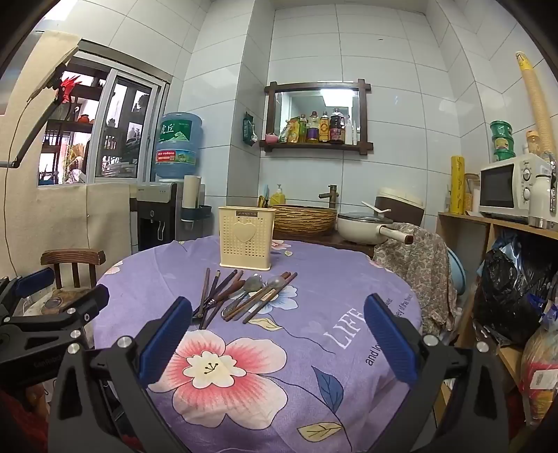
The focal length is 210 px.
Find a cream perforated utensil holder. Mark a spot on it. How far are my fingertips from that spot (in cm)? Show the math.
Where the fingertips would meet: pixel (280, 294), depth ≈ 12.9 cm
Cream perforated utensil holder: pixel (244, 228), depth ≈ 52.1 cm
Forward = object depth - fingertip depth = 52.1 - 12.9 = 39.2 cm
Right of the fingertips ≈ -8.4 cm
Down from the fingertips ≈ -5.4 cm
Distance = √(forward² + right² + down²) = √(39.2² + (-8.4)² + (-5.4)²) = 40.5 cm
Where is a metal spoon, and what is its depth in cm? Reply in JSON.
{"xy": [254, 283], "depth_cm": 41.9}
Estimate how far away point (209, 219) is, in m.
1.227
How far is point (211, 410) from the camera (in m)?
0.138
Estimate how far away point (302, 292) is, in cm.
41.5
